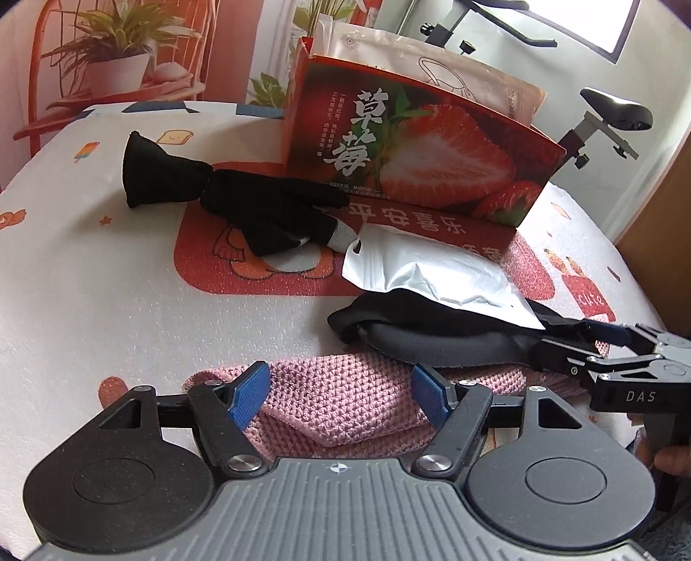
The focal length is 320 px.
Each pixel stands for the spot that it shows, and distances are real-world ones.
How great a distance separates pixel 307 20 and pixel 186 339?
2.807 ft

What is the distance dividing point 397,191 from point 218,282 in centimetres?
20.6

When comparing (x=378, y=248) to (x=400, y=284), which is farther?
(x=378, y=248)

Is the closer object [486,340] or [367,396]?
[367,396]

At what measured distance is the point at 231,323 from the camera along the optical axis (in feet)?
0.620

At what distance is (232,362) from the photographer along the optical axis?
17.2 centimetres

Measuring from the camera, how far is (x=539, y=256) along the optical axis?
0.352m

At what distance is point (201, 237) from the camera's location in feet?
0.746

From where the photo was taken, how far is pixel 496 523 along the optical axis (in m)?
0.040

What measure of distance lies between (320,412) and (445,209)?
282 millimetres

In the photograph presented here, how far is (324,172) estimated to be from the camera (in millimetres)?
293

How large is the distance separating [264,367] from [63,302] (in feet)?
0.523

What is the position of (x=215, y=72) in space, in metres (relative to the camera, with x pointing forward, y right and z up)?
(0.597, -0.298, 0.526)

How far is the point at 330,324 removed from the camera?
0.203 meters

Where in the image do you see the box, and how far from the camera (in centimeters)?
[414, 159], 29.1 centimeters

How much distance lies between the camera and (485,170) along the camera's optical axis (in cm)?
30.6

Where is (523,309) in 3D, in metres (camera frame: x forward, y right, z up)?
(0.225, 0.145, -0.014)

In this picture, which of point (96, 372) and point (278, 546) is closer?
point (278, 546)
